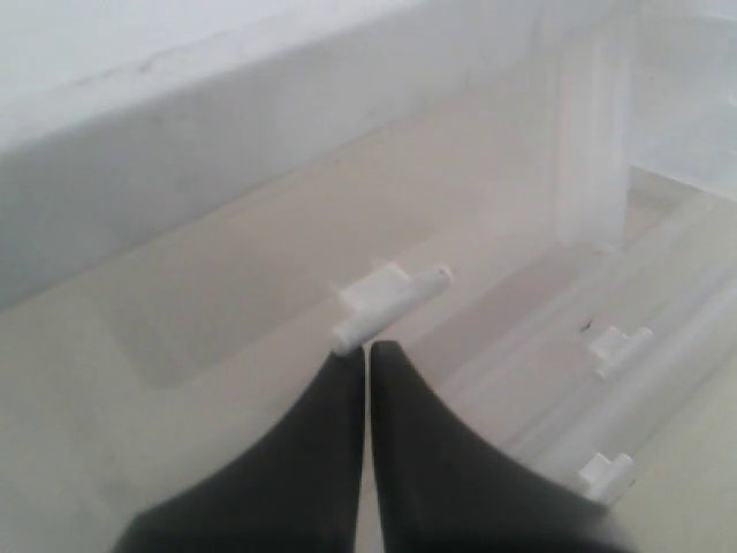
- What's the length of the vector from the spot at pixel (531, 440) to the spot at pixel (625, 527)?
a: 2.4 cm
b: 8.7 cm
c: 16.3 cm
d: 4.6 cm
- b
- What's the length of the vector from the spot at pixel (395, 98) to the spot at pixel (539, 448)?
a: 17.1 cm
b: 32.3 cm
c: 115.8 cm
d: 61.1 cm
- a
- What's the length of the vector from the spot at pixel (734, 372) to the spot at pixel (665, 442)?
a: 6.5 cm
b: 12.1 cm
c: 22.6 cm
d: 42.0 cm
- a
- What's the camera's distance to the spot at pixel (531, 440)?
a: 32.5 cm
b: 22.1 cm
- b
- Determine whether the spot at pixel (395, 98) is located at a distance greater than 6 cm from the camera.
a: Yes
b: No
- a
